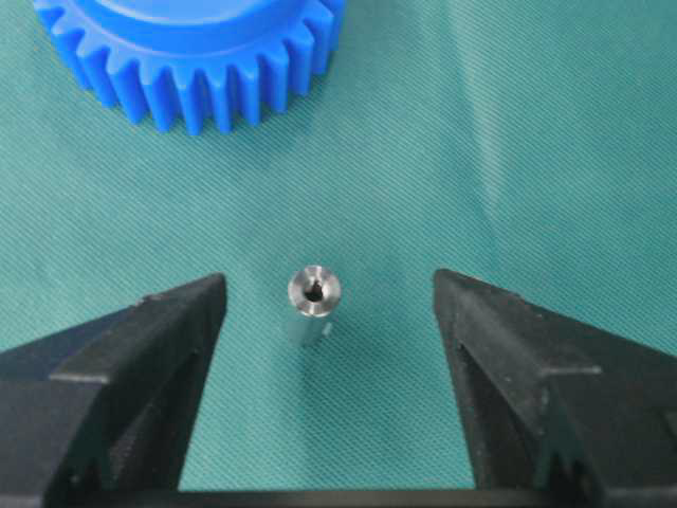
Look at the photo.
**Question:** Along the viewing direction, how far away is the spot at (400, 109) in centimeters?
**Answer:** 19.8cm

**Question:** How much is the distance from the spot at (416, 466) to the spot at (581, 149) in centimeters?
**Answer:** 10.1cm

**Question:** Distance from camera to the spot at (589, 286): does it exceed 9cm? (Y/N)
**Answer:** Y

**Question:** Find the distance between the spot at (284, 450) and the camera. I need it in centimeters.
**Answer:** 17.2cm

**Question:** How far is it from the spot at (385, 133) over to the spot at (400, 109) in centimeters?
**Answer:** 0.9cm

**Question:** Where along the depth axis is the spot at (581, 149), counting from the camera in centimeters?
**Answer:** 19.7cm

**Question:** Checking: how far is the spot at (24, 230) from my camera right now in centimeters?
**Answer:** 18.4cm

